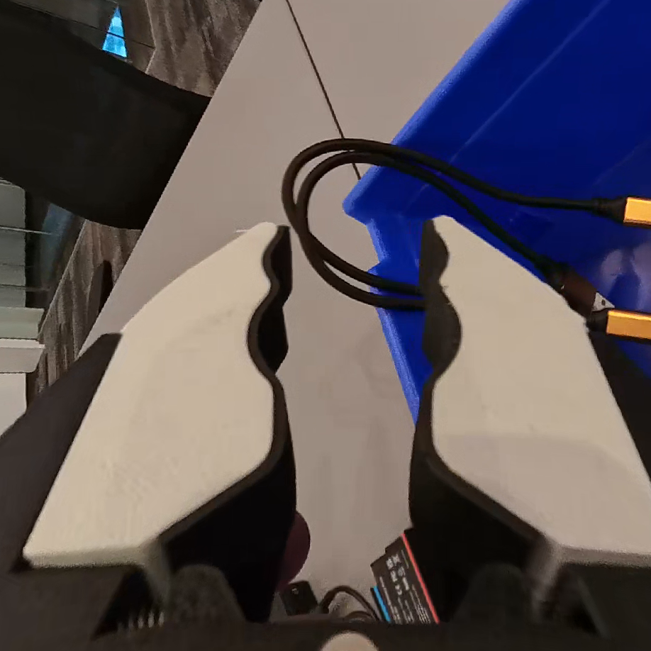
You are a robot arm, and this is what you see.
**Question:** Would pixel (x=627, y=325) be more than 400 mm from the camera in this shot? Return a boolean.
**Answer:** false

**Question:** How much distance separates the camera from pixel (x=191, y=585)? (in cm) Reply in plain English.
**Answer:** Pixel (x=191, y=585) sits 6.2 cm from the camera.

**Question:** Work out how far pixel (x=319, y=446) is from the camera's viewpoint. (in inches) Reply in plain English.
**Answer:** Looking through the camera, pixel (x=319, y=446) is about 16.8 in away.

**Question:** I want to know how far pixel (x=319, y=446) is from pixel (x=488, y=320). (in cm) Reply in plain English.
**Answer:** Between pixel (x=319, y=446) and pixel (x=488, y=320), the distance is 34.6 cm.

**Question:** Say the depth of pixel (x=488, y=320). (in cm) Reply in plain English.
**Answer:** Looking through the camera, pixel (x=488, y=320) is about 9.4 cm away.

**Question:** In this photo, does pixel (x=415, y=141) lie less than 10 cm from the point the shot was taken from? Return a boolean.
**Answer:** false

